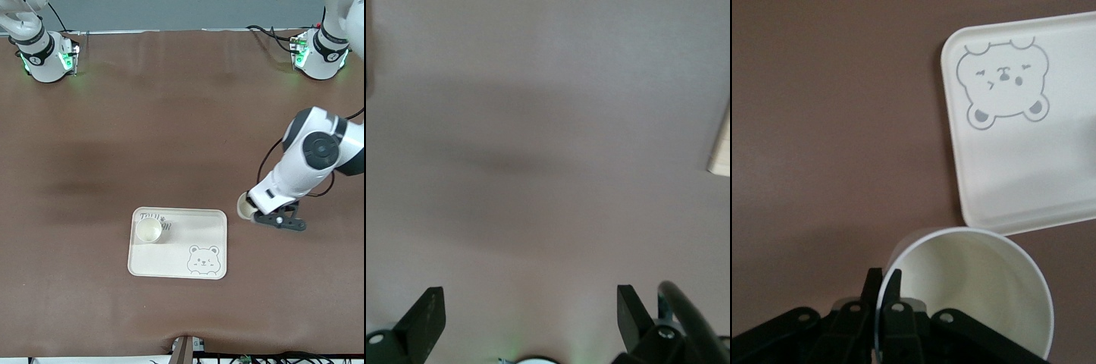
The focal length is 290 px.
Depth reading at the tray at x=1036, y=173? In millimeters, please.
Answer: 330 mm
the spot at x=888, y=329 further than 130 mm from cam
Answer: nope
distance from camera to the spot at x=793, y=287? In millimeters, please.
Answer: 307 mm
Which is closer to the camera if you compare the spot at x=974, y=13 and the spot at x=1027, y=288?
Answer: the spot at x=1027, y=288
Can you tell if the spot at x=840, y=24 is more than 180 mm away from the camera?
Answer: yep
